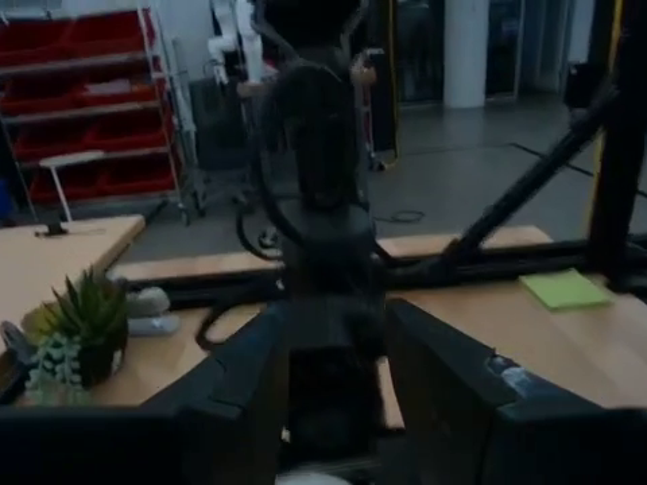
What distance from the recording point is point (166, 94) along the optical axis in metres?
2.969

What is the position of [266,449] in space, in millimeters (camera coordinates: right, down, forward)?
(-10, 35, 73)

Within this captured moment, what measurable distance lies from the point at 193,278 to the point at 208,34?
3117 millimetres

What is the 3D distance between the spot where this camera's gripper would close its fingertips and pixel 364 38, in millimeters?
294

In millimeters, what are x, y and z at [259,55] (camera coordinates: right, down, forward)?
(-320, -927, 2156)

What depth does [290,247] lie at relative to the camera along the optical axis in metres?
0.261

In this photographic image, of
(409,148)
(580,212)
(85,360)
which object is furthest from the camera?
(409,148)

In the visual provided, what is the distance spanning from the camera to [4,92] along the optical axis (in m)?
2.834

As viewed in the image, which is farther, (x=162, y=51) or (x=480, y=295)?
(x=162, y=51)

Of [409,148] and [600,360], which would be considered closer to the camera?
[600,360]

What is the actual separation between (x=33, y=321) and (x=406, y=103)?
17.491 ft

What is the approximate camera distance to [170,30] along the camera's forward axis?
3171 mm

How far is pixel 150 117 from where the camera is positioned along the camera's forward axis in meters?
2.962

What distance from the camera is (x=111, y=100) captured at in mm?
2840

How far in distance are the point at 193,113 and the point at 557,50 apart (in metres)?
4.178

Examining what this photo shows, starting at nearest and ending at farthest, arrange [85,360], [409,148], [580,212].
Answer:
1. [85,360]
2. [580,212]
3. [409,148]

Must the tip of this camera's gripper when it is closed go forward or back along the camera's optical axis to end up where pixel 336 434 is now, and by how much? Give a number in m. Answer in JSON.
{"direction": "forward", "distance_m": 0.115}

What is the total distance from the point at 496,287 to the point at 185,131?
3.038 meters

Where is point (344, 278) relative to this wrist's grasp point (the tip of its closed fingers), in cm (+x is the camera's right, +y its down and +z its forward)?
(0.7, 0.0, 14.0)

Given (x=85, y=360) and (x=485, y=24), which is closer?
(x=85, y=360)

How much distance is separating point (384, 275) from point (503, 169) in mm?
3261

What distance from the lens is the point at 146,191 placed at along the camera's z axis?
9.819 ft

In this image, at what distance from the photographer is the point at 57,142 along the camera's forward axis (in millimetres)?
2976

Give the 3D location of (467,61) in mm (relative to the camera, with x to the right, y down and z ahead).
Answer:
(1622, -2057, 5028)

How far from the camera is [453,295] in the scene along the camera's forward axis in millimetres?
570

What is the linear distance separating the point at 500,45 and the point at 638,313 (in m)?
5.452

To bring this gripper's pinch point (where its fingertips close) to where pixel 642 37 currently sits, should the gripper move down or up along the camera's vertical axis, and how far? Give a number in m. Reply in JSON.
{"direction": "up", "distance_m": 0.239}
